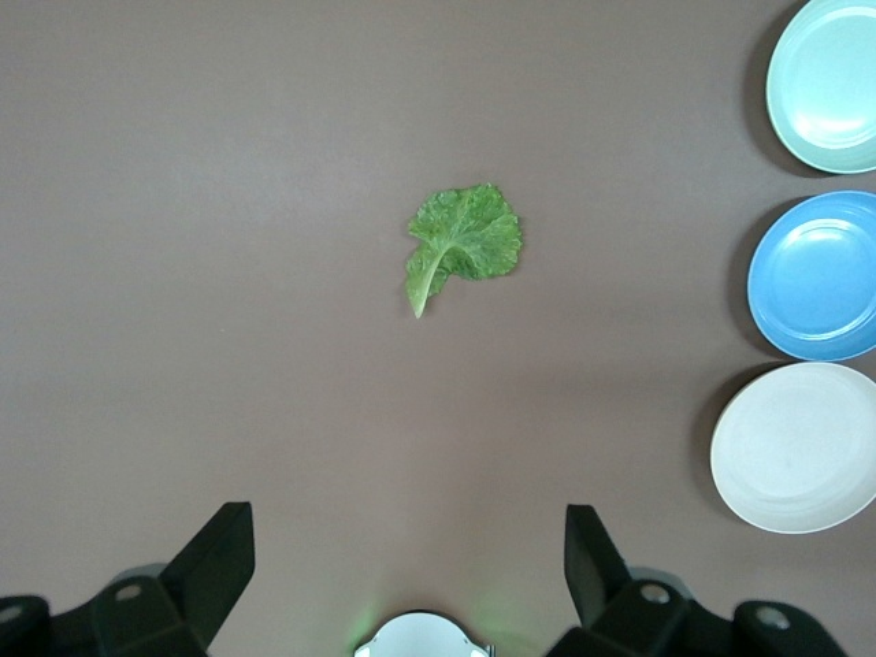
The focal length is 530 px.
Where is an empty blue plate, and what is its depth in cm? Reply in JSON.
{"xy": [820, 274], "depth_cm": 62.3}
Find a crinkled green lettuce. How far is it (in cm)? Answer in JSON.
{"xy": [461, 240], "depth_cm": 61.9}
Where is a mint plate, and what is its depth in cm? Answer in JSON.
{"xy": [828, 84], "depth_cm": 58.1}
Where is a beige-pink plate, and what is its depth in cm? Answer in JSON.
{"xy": [794, 451], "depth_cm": 66.6}
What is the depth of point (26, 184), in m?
0.635
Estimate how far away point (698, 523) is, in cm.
69.7
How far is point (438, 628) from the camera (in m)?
0.716
